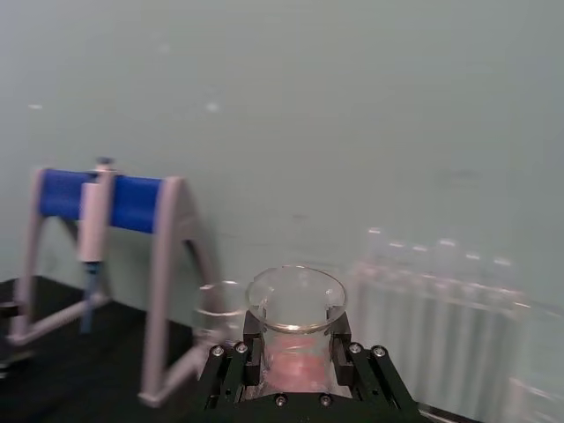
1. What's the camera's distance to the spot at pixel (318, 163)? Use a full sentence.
From the look of it, the spot at pixel (318, 163) is 16.7 in from the camera.
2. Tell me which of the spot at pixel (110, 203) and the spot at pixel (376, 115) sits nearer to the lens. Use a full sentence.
Comparing the spot at pixel (110, 203) with the spot at pixel (376, 115), the nearer to the camera is the spot at pixel (376, 115).
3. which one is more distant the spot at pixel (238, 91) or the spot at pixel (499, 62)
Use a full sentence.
In this photo, of the spot at pixel (238, 91) and the spot at pixel (499, 62), the more distant one is the spot at pixel (238, 91).
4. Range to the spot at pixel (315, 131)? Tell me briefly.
The spot at pixel (315, 131) sits 16.4 in from the camera.
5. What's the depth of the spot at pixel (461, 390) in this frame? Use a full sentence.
From the viewpoint of this photo, the spot at pixel (461, 390) is 15.6 in away.
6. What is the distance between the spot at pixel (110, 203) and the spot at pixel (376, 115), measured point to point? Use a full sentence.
The actual distance between the spot at pixel (110, 203) and the spot at pixel (376, 115) is close to 13.8 in.
